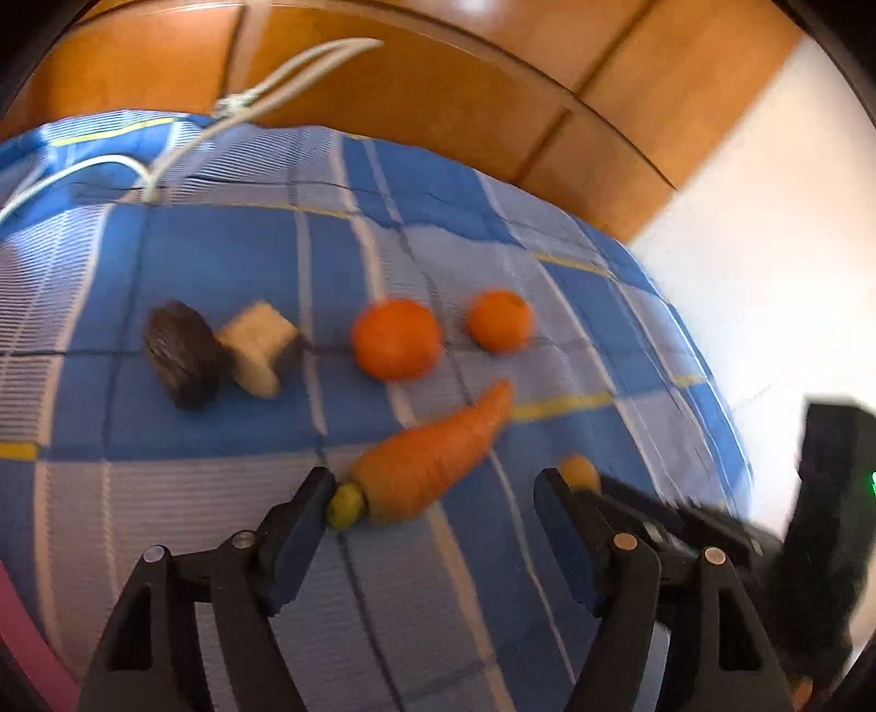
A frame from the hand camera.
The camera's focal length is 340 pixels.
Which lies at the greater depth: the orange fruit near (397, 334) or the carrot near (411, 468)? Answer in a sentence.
Out of the orange fruit near (397, 334) and the carrot near (411, 468), the one further from the camera is the orange fruit.
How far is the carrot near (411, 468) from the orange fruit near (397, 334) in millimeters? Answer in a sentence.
Going straight from the carrot near (411, 468) to the orange fruit near (397, 334) covers 55 mm.
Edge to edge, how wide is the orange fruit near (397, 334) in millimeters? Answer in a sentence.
Side to side, the width of the orange fruit near (397, 334) is about 39 mm.
